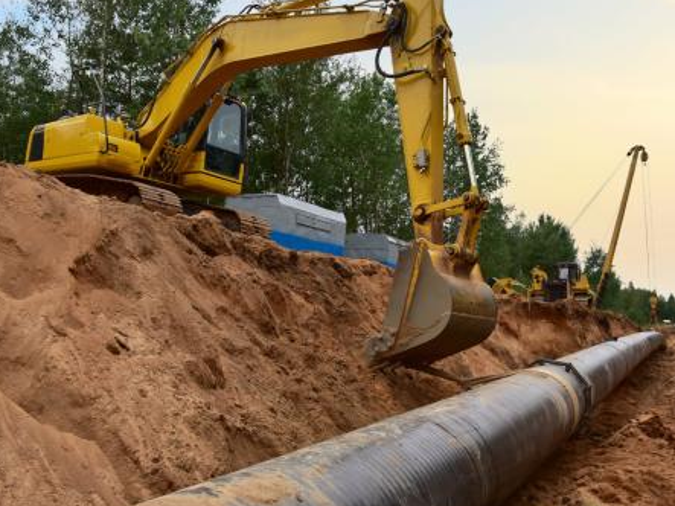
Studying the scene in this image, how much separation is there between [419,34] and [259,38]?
227 cm

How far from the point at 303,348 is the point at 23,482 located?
4.11 m

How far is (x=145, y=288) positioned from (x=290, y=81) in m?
29.1

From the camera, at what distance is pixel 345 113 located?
38.5 meters

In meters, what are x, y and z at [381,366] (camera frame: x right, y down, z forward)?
(0.47, 1.21, 8.19)

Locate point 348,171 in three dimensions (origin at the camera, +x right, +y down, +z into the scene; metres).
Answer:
(0.55, -4.20, 39.74)

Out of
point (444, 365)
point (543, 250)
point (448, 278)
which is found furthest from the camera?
point (543, 250)

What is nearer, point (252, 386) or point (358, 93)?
point (252, 386)

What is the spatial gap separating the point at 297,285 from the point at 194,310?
98.6 inches

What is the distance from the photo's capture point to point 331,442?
12.2ft

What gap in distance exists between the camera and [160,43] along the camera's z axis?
103 ft

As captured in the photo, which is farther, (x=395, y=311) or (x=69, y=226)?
(x=395, y=311)

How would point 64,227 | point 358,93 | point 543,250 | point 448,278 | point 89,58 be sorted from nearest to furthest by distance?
1. point 64,227
2. point 448,278
3. point 89,58
4. point 358,93
5. point 543,250

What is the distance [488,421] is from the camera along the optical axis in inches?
197

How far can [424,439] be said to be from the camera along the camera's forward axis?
4.11 m

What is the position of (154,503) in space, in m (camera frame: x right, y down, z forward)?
(-0.64, 0.88, 2.69)

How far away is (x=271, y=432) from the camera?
234 inches

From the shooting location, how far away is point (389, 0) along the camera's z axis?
8.81 metres

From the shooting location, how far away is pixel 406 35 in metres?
8.69

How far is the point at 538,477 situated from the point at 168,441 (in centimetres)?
335

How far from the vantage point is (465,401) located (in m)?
5.29

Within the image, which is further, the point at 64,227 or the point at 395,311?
the point at 395,311

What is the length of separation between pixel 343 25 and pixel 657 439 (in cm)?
573
